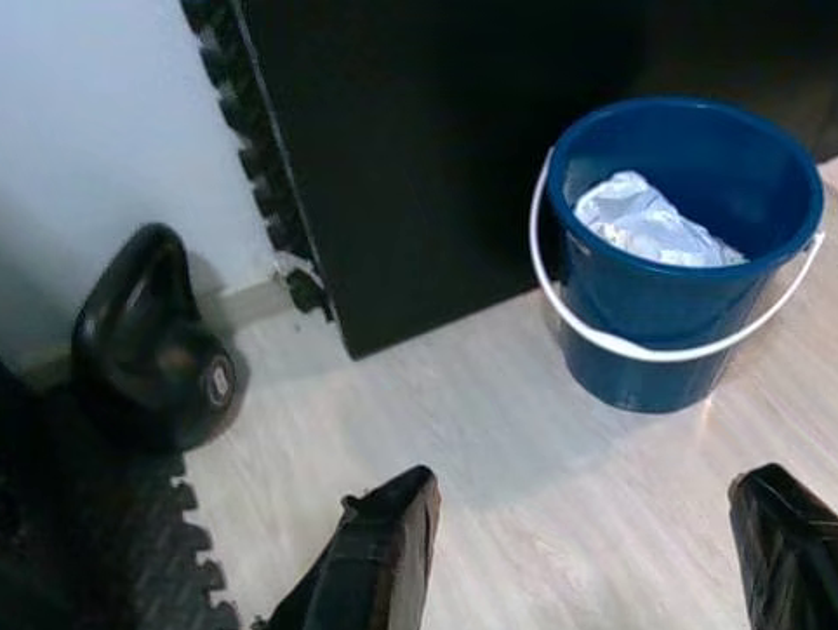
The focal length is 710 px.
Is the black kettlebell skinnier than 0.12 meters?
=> no
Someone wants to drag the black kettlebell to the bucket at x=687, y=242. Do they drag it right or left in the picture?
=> right
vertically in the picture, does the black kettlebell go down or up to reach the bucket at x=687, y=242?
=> up
